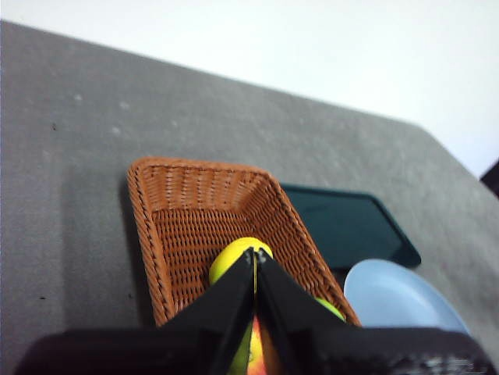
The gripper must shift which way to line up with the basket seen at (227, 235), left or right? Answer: My answer: left.
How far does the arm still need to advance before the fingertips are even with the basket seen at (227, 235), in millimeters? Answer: That'd be 272 millimeters.
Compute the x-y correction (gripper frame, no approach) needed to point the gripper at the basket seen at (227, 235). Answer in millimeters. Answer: Move the gripper 35 millimeters left and 135 millimeters down.
